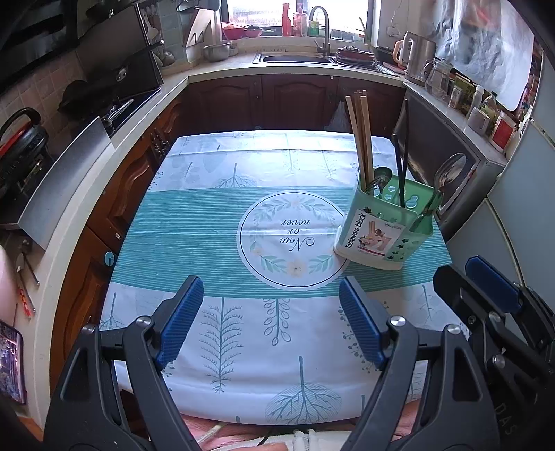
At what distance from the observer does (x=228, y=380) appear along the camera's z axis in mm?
214

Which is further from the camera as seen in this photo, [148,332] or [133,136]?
[133,136]

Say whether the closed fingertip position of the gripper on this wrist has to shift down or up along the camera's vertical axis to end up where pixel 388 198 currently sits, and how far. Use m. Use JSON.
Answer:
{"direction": "up", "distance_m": 0.061}

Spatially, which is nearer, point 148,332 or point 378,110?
point 148,332

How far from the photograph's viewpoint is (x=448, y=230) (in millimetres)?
627

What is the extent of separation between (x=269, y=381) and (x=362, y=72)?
1070 millimetres

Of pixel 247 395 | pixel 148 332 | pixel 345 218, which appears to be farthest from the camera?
pixel 345 218

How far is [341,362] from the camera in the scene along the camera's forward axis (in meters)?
0.223

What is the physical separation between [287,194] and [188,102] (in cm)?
75.9

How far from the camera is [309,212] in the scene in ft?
1.234

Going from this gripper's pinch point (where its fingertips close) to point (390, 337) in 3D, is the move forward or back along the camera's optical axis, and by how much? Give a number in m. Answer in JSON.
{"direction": "back", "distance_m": 0.061}

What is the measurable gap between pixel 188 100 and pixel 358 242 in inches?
36.67

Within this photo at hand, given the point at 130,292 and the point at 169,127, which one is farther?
the point at 169,127

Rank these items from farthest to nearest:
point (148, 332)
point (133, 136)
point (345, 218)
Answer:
1. point (133, 136)
2. point (345, 218)
3. point (148, 332)

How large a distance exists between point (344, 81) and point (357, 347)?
0.968 meters

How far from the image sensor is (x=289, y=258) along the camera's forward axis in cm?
32.4

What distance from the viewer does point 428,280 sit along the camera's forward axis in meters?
0.279

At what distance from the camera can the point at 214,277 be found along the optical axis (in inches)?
12.08

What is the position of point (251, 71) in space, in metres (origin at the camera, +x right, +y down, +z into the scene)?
(-0.095, -0.621, 0.740)

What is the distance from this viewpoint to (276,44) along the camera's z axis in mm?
971

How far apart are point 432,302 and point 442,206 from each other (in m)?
0.549

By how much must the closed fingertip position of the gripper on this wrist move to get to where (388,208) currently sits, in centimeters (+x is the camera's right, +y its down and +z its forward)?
(12.7, -4.7, 8.2)

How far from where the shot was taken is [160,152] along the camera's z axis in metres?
0.638

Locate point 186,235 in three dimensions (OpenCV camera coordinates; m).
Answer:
(-0.155, 0.028, 0.355)

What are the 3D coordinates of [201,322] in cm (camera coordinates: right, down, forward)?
(-10.3, 14.5, 26.4)

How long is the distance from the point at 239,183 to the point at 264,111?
0.625m

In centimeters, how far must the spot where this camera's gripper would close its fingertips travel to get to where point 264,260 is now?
19.5
